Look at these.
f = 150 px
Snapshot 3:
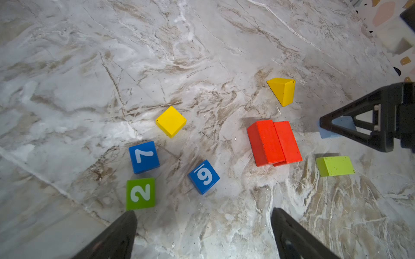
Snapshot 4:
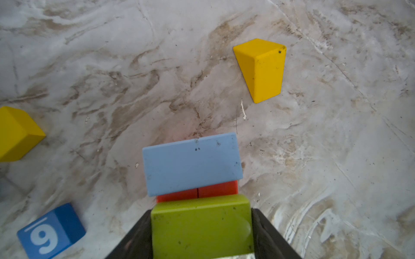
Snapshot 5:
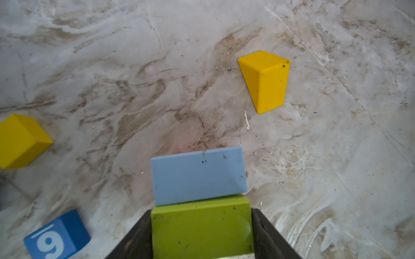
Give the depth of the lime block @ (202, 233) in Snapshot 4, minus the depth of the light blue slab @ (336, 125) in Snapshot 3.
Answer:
-0.125 meters
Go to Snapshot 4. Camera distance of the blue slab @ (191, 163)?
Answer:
0.092 meters
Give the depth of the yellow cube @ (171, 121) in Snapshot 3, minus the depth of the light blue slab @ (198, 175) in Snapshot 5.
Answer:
0.104 meters
